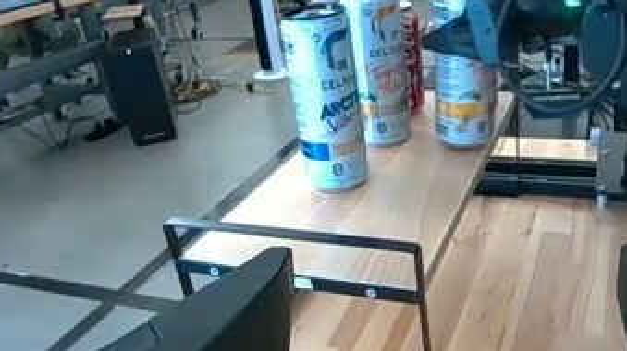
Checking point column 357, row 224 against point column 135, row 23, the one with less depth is point column 357, row 224.
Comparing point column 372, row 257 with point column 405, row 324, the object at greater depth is point column 405, row 324.
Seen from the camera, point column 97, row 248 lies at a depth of 269.1 cm.
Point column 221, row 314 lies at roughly 8.1 cm from the camera.
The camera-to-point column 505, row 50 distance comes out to 44.1 cm.
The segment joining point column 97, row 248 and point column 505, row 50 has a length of 251.4 cm.
